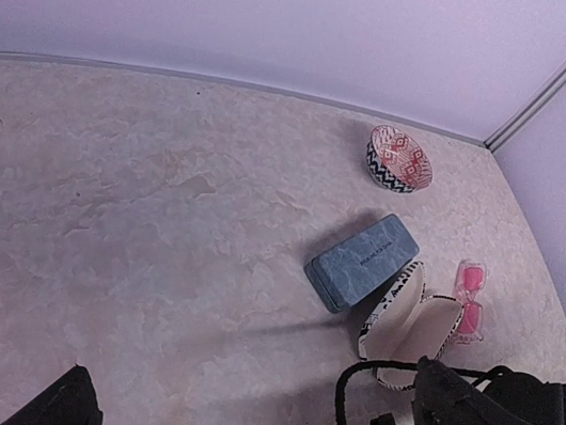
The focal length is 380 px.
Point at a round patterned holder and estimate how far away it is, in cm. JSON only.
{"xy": [399, 157], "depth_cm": 57.8}
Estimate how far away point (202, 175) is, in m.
0.439
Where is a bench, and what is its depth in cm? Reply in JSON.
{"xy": [122, 223], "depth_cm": 36.7}
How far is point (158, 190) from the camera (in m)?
0.405
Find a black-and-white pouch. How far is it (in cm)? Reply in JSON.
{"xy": [408, 321], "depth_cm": 43.4}
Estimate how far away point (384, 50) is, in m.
0.576
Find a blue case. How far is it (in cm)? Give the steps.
Position in the image: (362, 262)
Endpoints: (348, 238), (378, 286)
Size in the image = √((378 - 348)² + (286 - 238)²) = 57 px
Real size ≈ 6.6 cm
Distance from the camera = focal length · real size / size in the image = 380 · 6.6 / 57 = 44.0 cm
